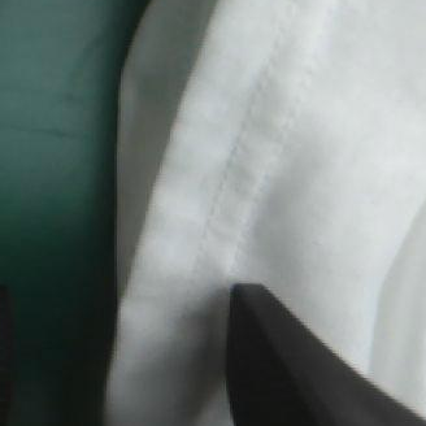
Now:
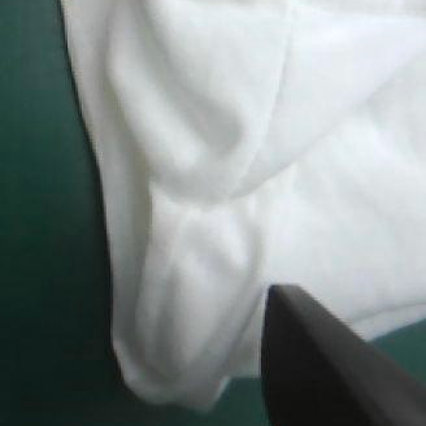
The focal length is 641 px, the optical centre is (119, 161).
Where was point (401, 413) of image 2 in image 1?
on the gripper
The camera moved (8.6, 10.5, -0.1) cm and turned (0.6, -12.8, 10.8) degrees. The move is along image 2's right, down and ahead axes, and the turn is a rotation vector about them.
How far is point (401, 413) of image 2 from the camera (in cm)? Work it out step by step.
Match in image 1: it moves with the camera, so can't triangulate
Depth ~ 7.6 cm
